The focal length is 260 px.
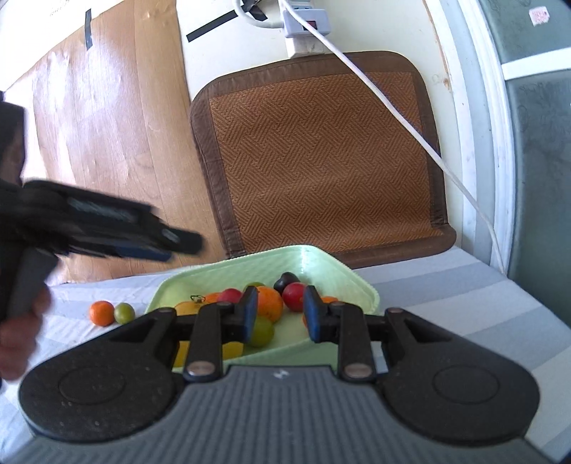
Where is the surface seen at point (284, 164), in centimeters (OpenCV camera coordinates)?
(0.8, -9.7, 39.2)

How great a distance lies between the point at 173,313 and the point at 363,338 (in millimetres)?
63

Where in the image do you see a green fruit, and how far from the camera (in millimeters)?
(123, 313), 272 millimeters

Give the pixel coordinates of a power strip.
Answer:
[302,17]

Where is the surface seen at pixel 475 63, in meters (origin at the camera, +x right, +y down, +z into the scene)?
(0.325, -0.273, 0.282)

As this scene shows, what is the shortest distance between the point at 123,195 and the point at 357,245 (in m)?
0.426

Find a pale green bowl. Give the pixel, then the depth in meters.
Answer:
(313,260), 0.277 meters

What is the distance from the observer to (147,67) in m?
0.366

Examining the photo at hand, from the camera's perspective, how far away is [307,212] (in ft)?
1.342

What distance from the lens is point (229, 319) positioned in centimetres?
9.2

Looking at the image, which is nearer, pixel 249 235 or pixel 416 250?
pixel 416 250

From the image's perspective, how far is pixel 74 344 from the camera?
9.26 inches

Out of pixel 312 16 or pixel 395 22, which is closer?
pixel 312 16

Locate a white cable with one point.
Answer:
[394,110]

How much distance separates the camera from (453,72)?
1.055 feet

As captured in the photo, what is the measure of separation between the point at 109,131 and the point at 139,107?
0.082 m

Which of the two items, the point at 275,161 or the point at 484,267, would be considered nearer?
the point at 484,267

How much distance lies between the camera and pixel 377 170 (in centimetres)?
38.5

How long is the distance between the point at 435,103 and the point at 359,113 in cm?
15.1

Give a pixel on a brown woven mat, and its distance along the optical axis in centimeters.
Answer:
(320, 161), 38.7 centimeters

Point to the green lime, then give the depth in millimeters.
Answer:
[264,331], 208 millimeters

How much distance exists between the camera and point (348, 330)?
3.01 inches

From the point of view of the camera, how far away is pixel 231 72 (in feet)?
1.206
